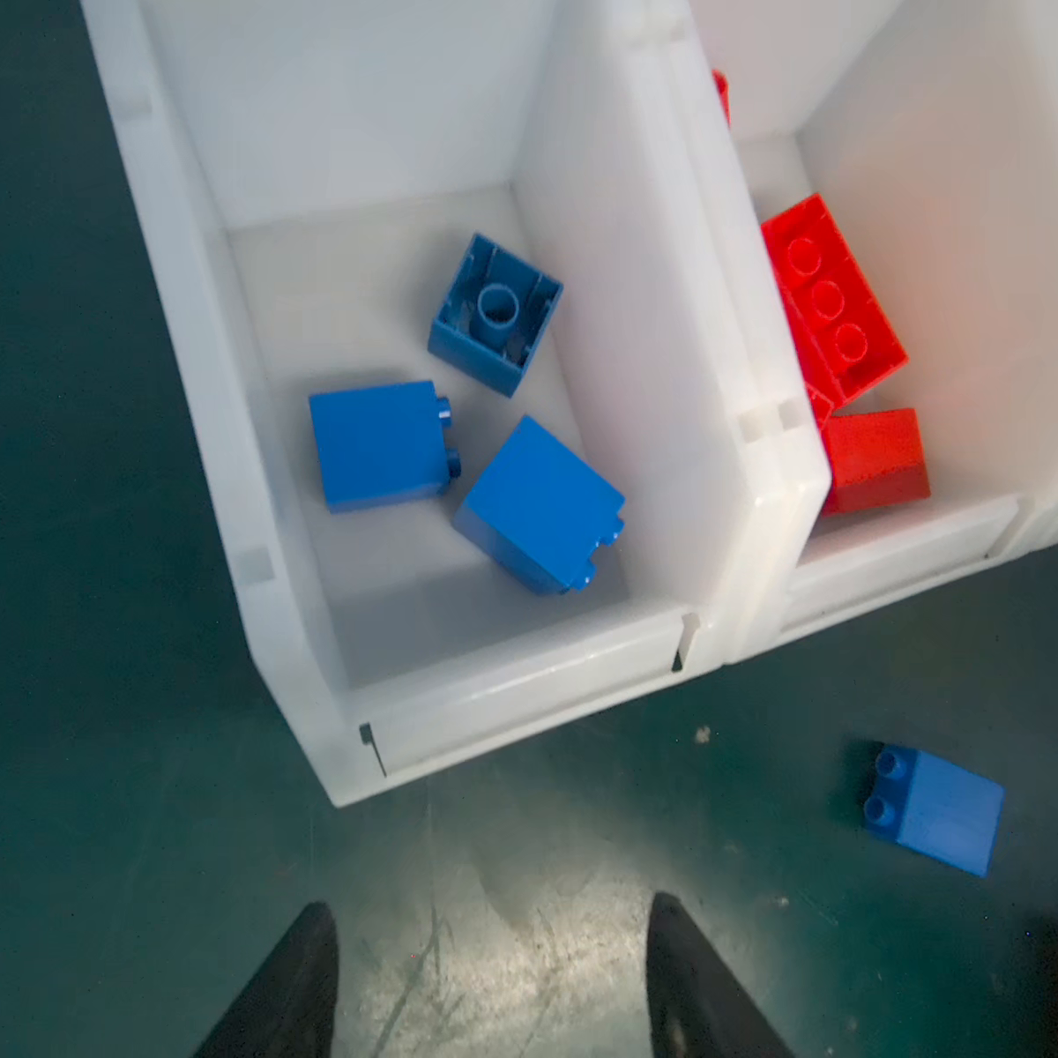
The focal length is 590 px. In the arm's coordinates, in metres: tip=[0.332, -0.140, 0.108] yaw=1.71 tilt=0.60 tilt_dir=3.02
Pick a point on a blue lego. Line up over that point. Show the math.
Blue lego: pixel (502, 299)
Going straight down, the gripper lands at: (430, 762)
Error right in the picture: about 0.020 m
Error up in the picture: about 0.139 m
Picture right, in the arm's axes = (cos(yaw), sin(yaw)) = (cos(1.71), sin(1.71)) = (-0.139, 0.990)
Picture up, in the arm's axes = (-sin(yaw), cos(yaw)) = (-0.990, -0.139)
Move = error right * picture right + error up * picture up = 0.020 * (-0.139, 0.990) + 0.139 * (-0.990, -0.139) = (-0.140, 0.000) m
Goal = tip + move = (0.332, -0.140) + (-0.140, 0.000) = (0.192, -0.140) m
Distance to move = sqrt((-0.140)^2 + 0.000^2) = 0.140 m
Lined up before moving (within 0.02 m)? 0.140 >= 0.02, so no
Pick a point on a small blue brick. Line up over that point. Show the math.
Small blue brick: pixel (932, 809)
Going straight down, the gripper lands at: (430, 762)
Error right in the picture: about 0.175 m
Error up in the picture: about -0.019 m
Picture right, in the arm's axes = (cos(yaw), sin(yaw)) = (cos(1.71), sin(1.71)) = (-0.139, 0.990)
Picture up, in the arm's axes = (-sin(yaw), cos(yaw)) = (-0.990, -0.139)
Move = error right * picture right + error up * picture up = 0.175 * (-0.139, 0.990) + (-0.019) * (-0.990, -0.139) = (-0.006, 0.176) m
Goal = tip + move = (0.332, -0.140) + (-0.006, 0.176) = (0.326, 0.036) m
Distance to move = sqrt((-0.006)^2 + 0.176^2) = 0.176 m
Lined up before moving (within 0.02 m)? 0.176 >= 0.02, so no
